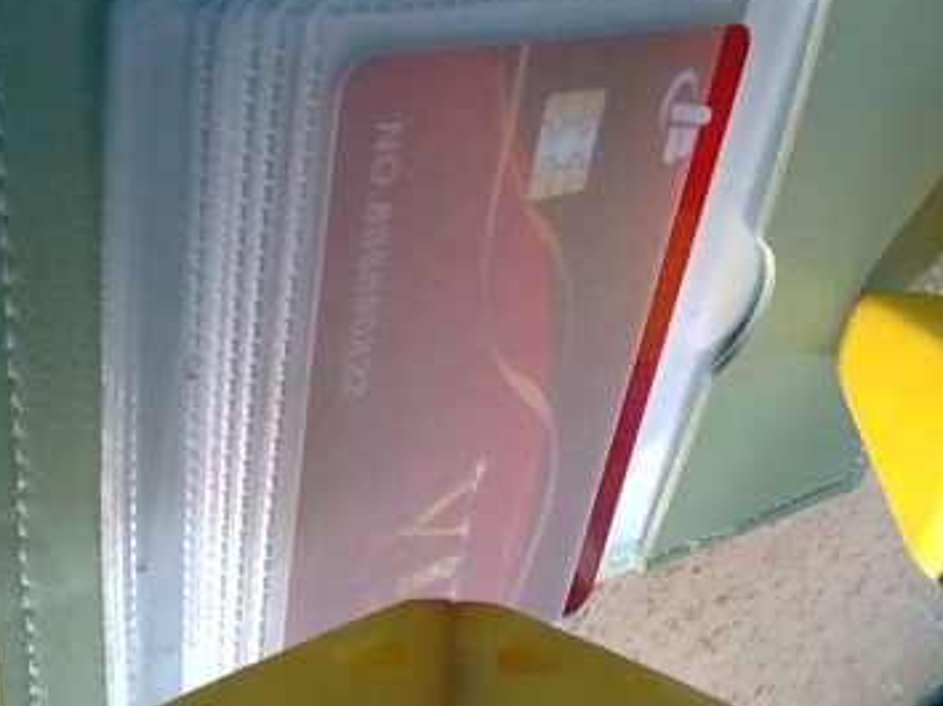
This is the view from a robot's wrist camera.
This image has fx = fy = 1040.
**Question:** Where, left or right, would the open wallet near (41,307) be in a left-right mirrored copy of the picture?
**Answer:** Right

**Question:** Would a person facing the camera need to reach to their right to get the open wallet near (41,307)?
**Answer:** Yes

